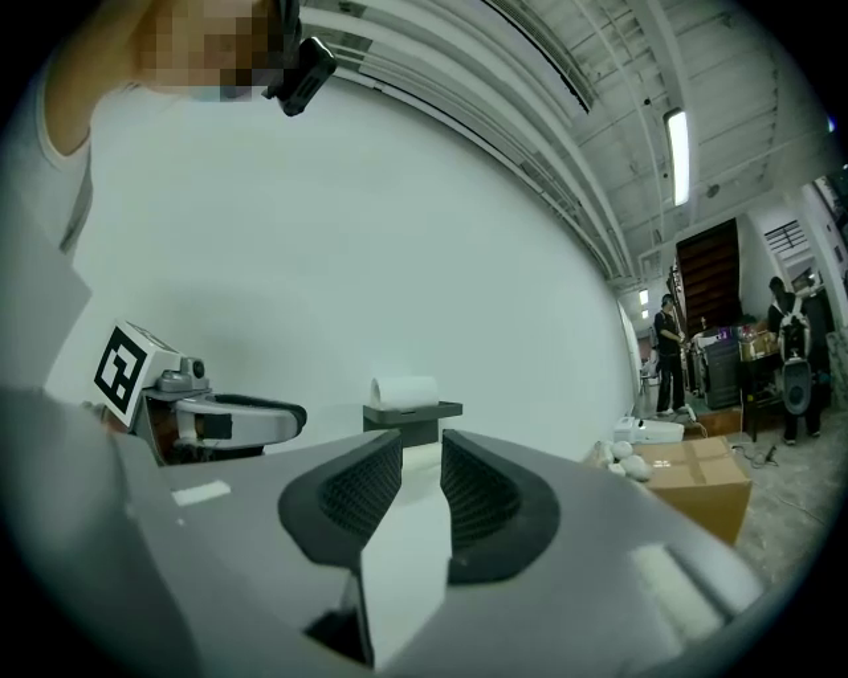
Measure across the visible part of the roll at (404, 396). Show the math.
Real size ≈ 5.6 cm
Edges: (404, 376), (404, 411)
Size in pixels = 411 − 376 = 35 px
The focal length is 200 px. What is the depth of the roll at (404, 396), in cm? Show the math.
Depth = focal length × real size ÷ size in pixels = 200 × 5.6 ÷ 35 = 32.0 cm
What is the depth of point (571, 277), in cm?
101.5
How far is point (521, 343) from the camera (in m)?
0.60
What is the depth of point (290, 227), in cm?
31.7
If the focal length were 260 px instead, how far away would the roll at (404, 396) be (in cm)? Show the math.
Depth = focal length × real size ÷ size in pixels = 260 × 5.6 ÷ 35 = 41.6 cm
